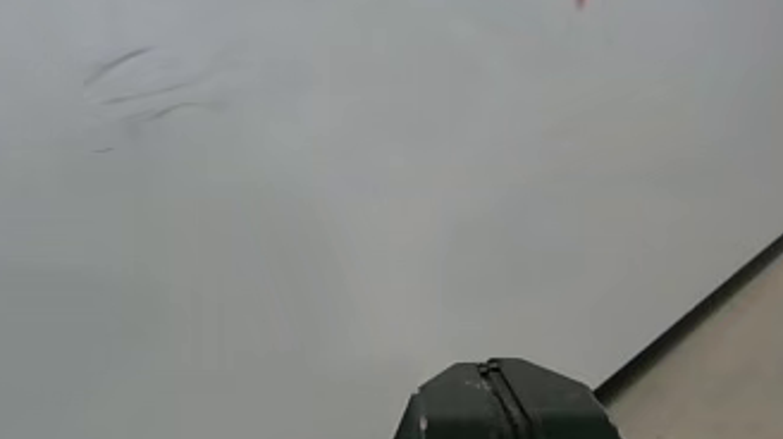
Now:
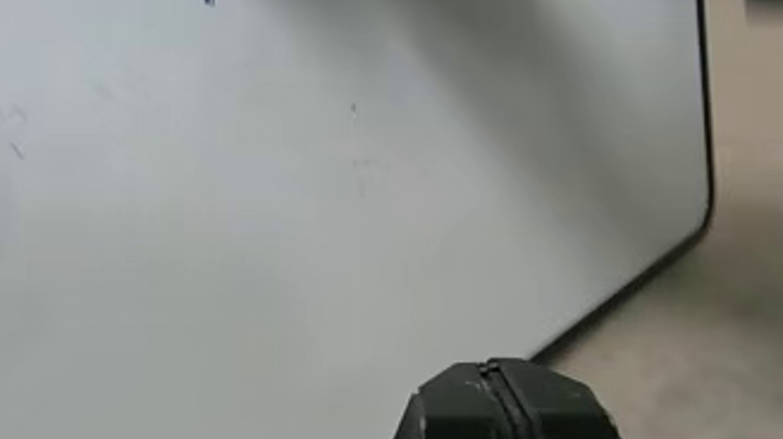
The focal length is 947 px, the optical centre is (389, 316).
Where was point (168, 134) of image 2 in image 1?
[403, 102]
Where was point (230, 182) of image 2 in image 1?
[450, 145]
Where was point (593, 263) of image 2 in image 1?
[732, 225]
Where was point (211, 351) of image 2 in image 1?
[430, 299]
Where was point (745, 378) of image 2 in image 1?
out of view
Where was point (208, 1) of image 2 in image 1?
out of view
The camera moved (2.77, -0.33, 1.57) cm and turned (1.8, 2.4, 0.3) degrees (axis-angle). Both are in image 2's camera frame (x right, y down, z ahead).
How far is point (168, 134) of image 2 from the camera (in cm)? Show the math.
Match in image 1: (403, 102)
Lens distortion: small
With the camera's turn undone = (403, 102) rotated by (-1.8, -2.4, -0.3) degrees = (362, 133)
Shift in x = 362 − 168 = 194 px
Pixels from centre = 362 − 389 = -27 px
Depth = (focal length × move right − pixels from centre × move ahead) ÷ shift = (947 × 2.77 − (-27) × 1.57) ÷ 194 = (2623.19 − (-42.39)) ÷ 194 = 2665.58 ÷ 194 = 13.7 cm
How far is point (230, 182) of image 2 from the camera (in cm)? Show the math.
Match in image 1: (450, 145)
Lens distortion: small
With the camera's turn undone = (450, 145) rotated by (-1.8, -2.4, -0.3) degrees = (409, 176)
Shift in x = 409 − 230 = 179 px
Pixels from centre = 409 − 389 = 20 px
Depth = (focal length × move right − pixels from centre × move ahead) ÷ shift = (947 × 2.77 − 20 × 1.57) ÷ 179 = (2623.19 − 31.4) ÷ 179 = 2591.79 ÷ 179 = 14.5 cm
